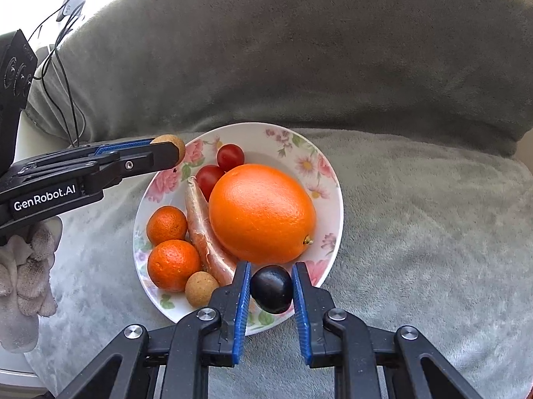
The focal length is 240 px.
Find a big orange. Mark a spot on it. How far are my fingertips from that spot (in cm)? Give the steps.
Where the fingertips would meet: at (270, 273), depth ≈ 12.9 cm
Big orange: at (262, 214), depth ≈ 13.6 cm
Forward = object depth - fingertip depth = 13.6 - 12.9 = 0.7 cm
Right of the fingertips ≈ -0.5 cm
Down from the fingertips ≈ -3.3 cm
Distance = √(forward² + right² + down²) = √(0.7² + (-0.5)² + (-3.3)²) = 3.4 cm
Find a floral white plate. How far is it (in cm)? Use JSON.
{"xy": [279, 147], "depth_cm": 20.2}
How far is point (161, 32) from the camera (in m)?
0.166
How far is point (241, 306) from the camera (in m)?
0.086
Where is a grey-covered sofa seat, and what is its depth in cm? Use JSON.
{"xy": [415, 72], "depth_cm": 15.0}
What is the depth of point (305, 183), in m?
0.185
